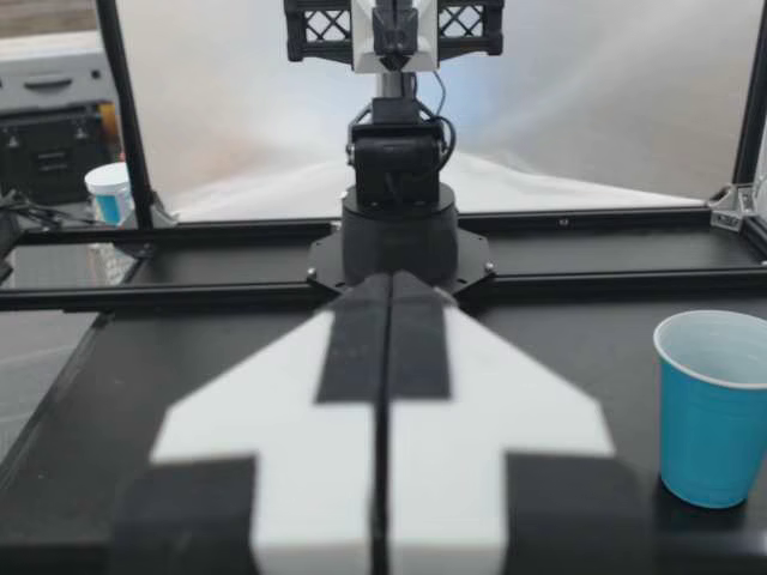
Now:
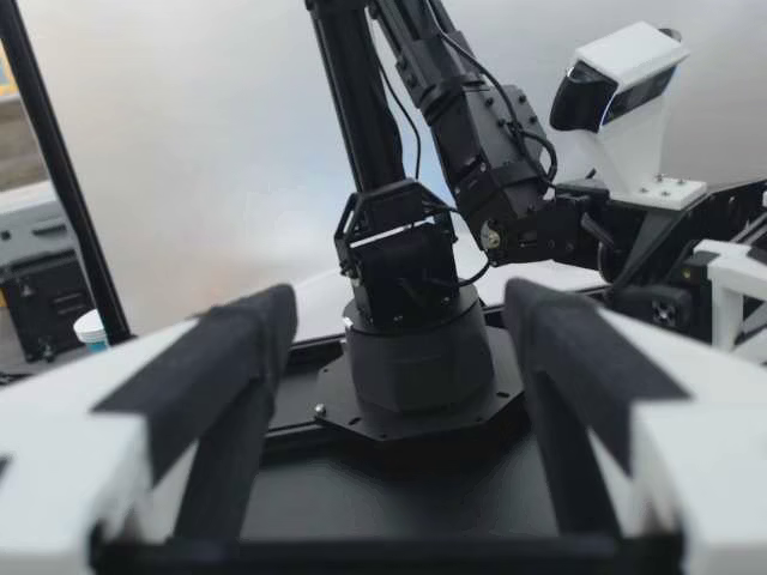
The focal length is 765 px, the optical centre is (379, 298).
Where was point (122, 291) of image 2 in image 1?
[148, 151]
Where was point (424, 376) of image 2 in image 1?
[401, 256]
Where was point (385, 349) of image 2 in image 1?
[373, 229]
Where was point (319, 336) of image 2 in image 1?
[313, 216]
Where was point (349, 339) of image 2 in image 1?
[343, 218]
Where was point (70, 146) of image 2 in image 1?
[120, 15]
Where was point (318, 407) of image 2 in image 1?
[310, 271]
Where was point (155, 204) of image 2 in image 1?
[187, 78]
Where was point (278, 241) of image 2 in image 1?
[289, 128]
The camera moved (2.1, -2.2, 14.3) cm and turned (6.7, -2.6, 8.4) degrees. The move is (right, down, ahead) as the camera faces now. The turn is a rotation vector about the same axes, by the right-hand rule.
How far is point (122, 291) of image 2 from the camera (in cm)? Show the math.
In image 1: (148, 151)
Lens distortion: small
With the camera's turn undone = (148, 151) rotated by (-6.7, 2.6, -8.4) degrees = (176, 275)
Shift in x = 176 - 122 = 54 px
Pixels from centre = 176 - 379 = -203 px
Depth = (focal length × move right - pixels from centre × move ahead) / shift = (765 × 2.1 - (-203) × 14.3) / 54 = (1606.5 - (-2902.9)) / 54 = 4509.4 / 54 = 83.5 cm
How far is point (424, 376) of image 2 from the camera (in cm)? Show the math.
In image 1: (401, 256)
Lens distortion: small
With the camera's turn undone = (401, 256) rotated by (-6.7, 2.6, -8.4) degrees = (436, 340)
Shift in y = 340 - 376 = -36 px
Pixels from centre = 340 - 298 = 42 px
Depth = (focal length × move down - pixels from centre × move ahead) / shift = (765 × (-2.2) - 42 × 14.3) / (-36) = (-1683 - 600.6) / (-36) = -2283.6 / (-36) = 63.4 cm
